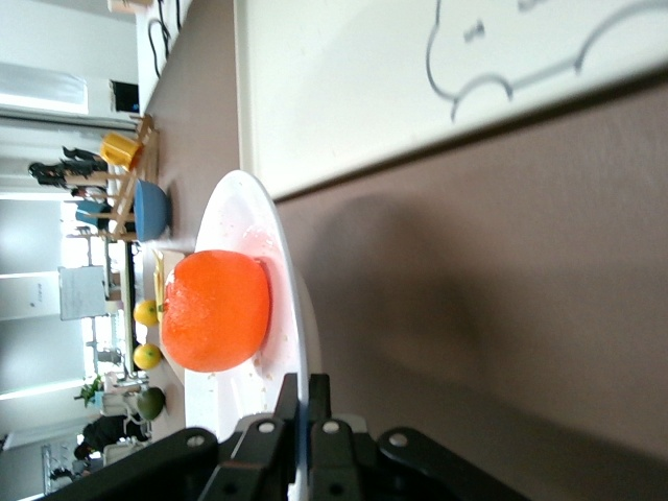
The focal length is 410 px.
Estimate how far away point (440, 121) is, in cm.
19.3
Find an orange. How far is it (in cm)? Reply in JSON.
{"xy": [216, 305], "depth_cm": 21.2}
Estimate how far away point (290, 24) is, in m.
0.33
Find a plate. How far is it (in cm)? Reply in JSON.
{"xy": [240, 221], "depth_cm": 25.1}
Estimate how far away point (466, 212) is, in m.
0.19
